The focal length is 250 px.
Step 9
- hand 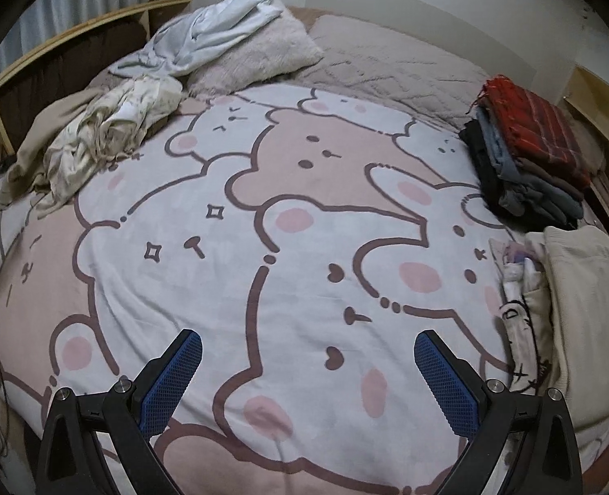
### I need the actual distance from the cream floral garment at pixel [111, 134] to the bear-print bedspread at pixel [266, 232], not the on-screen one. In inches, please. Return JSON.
{"result_in": 14.1}

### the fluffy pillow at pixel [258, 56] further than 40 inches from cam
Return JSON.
{"result": false}

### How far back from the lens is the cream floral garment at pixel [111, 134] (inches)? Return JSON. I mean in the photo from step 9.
{"result_in": 12.7}

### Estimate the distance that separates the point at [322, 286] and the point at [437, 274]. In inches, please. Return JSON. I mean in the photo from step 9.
{"result_in": 6.2}

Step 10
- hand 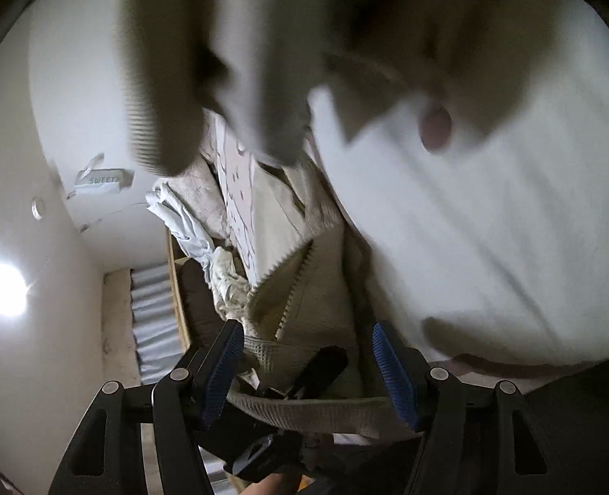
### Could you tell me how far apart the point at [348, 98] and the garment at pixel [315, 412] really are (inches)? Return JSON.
{"result_in": 6.5}

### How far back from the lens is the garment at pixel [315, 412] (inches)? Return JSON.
{"result_in": 4.1}

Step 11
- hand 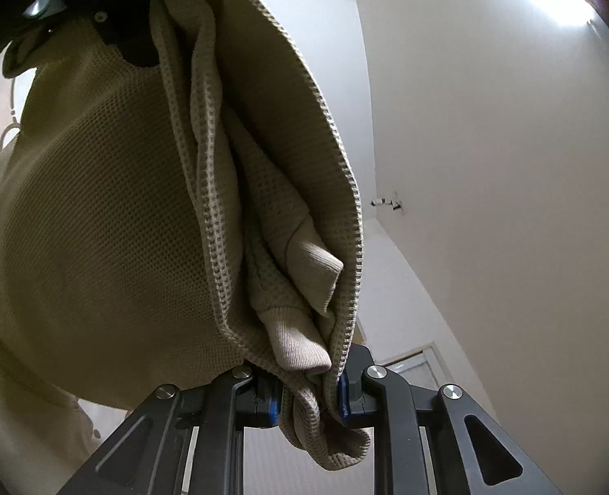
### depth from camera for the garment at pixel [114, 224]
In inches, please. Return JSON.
{"result_in": 3.3}

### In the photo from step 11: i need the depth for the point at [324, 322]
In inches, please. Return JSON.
{"result_in": 3.0}

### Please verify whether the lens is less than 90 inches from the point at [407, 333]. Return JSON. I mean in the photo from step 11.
{"result": true}

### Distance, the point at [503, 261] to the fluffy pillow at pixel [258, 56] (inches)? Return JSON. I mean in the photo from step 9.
{"result_in": 27.7}

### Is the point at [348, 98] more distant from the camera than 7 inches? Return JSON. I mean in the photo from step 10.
{"result": false}

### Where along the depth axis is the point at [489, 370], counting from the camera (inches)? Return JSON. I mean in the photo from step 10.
{"result_in": 3.1}

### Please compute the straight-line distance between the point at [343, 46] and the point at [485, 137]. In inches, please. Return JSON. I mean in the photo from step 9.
{"result_in": 18.7}

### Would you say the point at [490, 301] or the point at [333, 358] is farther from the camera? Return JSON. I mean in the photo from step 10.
{"result": "point at [333, 358]"}

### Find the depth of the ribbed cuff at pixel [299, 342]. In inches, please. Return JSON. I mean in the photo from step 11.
{"result_in": 2.8}

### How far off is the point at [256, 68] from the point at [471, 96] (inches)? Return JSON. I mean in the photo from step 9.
{"result_in": 24.7}

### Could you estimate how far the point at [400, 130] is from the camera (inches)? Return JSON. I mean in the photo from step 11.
{"result_in": 32.3}

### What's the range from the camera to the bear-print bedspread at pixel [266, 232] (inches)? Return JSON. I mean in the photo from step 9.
{"result_in": 12.0}

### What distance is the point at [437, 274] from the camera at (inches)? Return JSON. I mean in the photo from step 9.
{"result_in": 11.7}

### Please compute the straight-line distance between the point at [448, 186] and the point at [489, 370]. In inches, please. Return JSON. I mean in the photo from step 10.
{"result_in": 3.2}

